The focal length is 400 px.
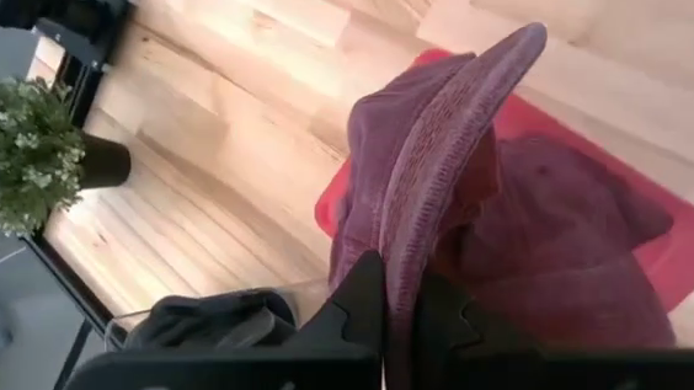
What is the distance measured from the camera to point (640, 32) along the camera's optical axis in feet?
1.058

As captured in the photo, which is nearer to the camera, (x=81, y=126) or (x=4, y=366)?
(x=81, y=126)

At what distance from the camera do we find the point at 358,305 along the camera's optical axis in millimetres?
72

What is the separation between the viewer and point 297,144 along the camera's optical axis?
18.14 inches

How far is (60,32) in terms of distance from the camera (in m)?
0.616

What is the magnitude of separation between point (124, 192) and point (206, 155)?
0.165 metres

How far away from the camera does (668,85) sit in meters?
0.313

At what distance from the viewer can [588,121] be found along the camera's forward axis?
1.102ft

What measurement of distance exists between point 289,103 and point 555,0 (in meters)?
0.285

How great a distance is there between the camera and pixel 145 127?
0.571 meters

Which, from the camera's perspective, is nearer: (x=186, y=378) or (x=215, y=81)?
(x=186, y=378)

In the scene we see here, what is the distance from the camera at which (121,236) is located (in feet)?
1.928

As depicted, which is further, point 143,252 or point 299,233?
point 143,252

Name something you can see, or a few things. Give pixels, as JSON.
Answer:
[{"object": "maroon hat", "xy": [431, 163]}]

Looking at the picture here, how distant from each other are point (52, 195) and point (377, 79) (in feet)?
1.291

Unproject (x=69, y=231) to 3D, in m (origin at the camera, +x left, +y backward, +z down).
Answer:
(0.446, -0.642, 0.059)

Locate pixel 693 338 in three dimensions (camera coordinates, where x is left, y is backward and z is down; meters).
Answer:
(-0.268, -0.297, 0.111)

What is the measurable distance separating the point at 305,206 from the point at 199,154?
176 mm
